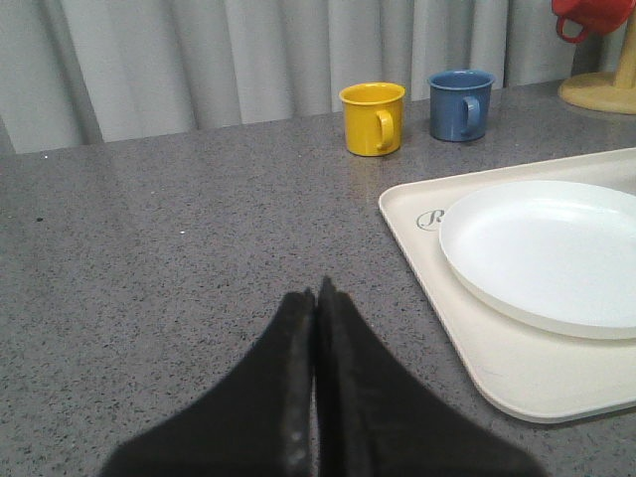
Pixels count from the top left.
The point at x=420, y=100 has a depth from the camera of 75.6 centimeters.
Taking depth into account, the point at x=65, y=253 and the point at x=100, y=451 are 23.8 centimeters apart.
The distance between the lens and the point at x=201, y=99 is 72.2 centimeters.
Of the pair the point at x=65, y=253 and the point at x=62, y=410, the one farther out is the point at x=65, y=253.
From where the picture was taken, the point at x=625, y=426 is about 26.1 centimeters away.
A string stretched from the point at x=201, y=99 to the point at x=62, y=410 would measure 51.1 centimeters.
The image puts the point at x=270, y=289 at a depth of 38.5 centimeters.
From the viewpoint of this photo, the point at x=100, y=451 is 27.6 centimeters away.
